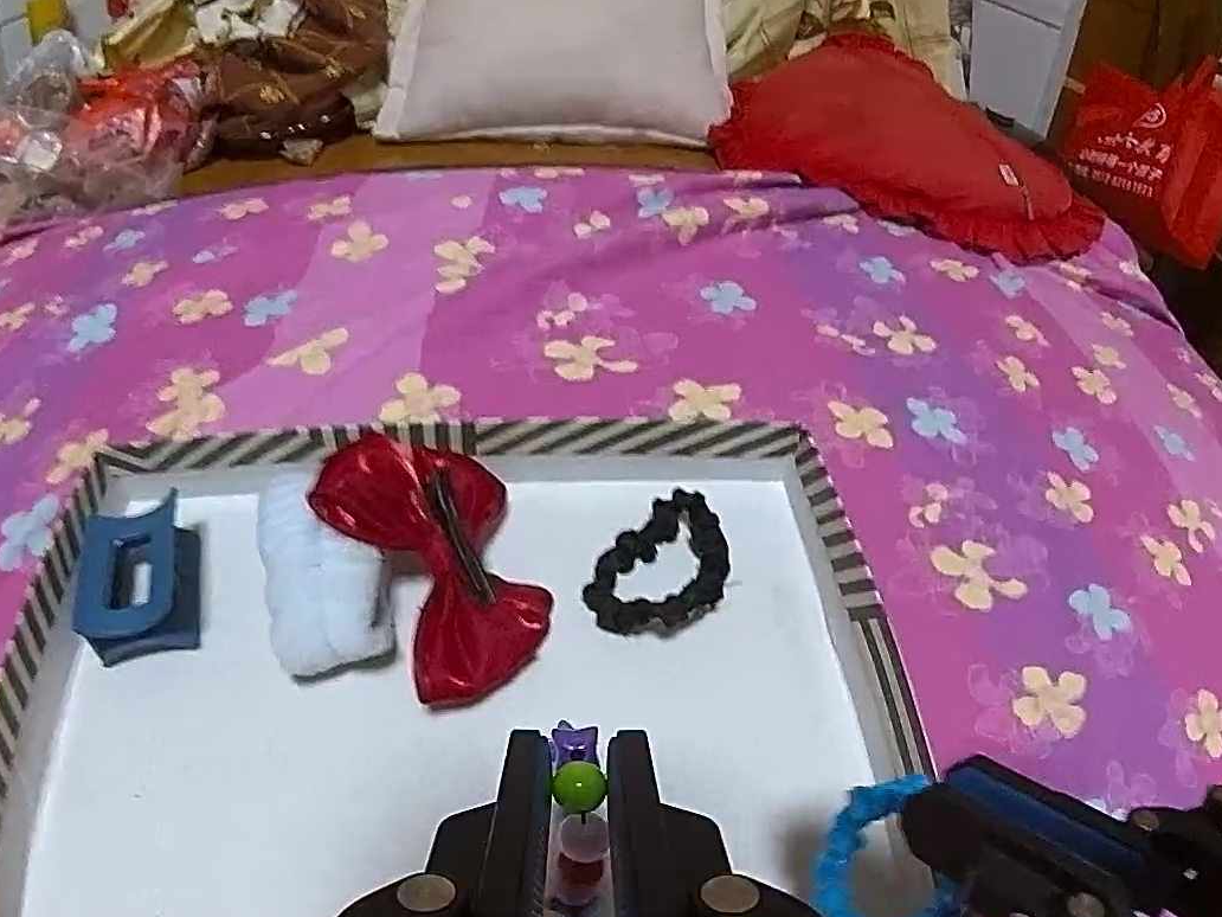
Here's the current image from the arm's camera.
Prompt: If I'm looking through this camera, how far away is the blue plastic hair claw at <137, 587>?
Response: Approximately 0.276 m

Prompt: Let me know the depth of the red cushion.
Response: Approximately 0.597 m

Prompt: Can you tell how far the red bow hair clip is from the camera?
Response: Approximately 0.252 m

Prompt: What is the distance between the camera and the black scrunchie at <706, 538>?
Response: Approximately 0.296 m

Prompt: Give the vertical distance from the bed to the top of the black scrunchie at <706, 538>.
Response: Approximately 0.021 m

